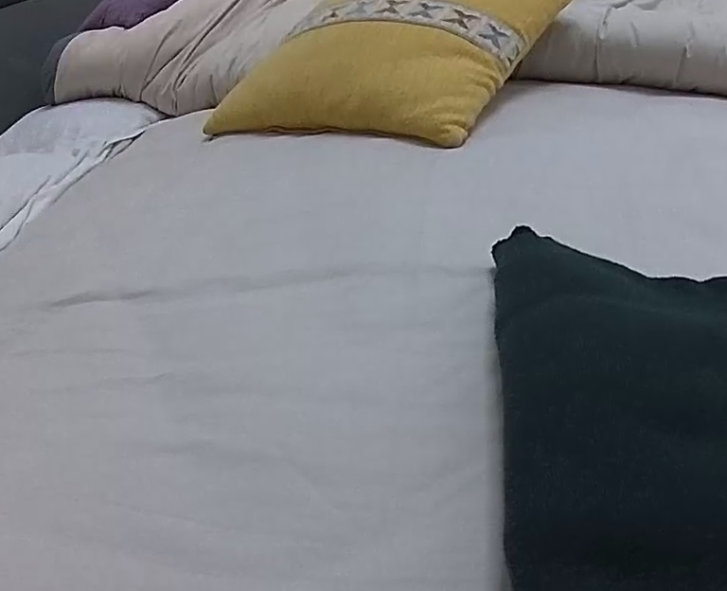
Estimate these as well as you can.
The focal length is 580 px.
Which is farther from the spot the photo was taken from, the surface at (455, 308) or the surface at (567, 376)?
The surface at (455, 308) is farther.
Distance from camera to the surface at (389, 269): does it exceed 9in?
yes
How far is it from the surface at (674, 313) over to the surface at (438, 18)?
23.0in or so.
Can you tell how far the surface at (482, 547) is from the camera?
I'd say 8.0in.
